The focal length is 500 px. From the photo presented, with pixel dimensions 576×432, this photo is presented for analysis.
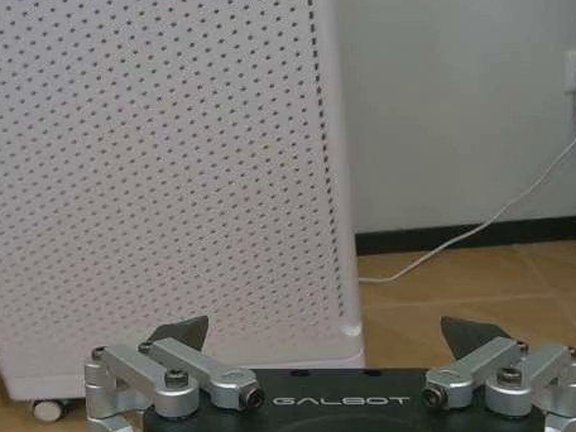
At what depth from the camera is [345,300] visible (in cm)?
68.4

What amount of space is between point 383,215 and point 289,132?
2.103 feet

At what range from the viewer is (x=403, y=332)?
0.92m

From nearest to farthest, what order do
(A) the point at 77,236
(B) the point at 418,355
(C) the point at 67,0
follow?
(C) the point at 67,0
(A) the point at 77,236
(B) the point at 418,355

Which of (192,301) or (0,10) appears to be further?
(192,301)

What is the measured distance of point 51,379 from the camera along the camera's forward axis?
2.542 feet

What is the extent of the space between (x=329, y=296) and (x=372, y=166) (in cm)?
53.8

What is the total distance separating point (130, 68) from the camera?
23.06 inches

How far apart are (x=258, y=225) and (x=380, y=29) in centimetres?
60.6

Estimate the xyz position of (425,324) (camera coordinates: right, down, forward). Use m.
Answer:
(0.261, 0.205, 0.938)

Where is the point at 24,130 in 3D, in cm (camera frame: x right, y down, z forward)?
(-32.9, -10.7, 62.6)

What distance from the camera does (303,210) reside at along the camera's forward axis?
2.081 ft

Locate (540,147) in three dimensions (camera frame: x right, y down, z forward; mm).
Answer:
(566, -154, 1093)

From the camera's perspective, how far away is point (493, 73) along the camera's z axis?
3.427 feet

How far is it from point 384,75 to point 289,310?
61.2 centimetres

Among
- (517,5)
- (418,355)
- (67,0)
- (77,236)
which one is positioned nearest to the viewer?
(67,0)

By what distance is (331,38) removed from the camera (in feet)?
1.86

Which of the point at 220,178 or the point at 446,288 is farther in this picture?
the point at 446,288

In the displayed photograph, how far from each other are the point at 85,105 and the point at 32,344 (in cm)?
38.5

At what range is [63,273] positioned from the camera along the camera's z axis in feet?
2.30

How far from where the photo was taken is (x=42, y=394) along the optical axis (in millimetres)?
785

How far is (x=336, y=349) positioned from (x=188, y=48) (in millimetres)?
446

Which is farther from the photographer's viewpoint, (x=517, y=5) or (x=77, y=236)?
(x=517, y=5)
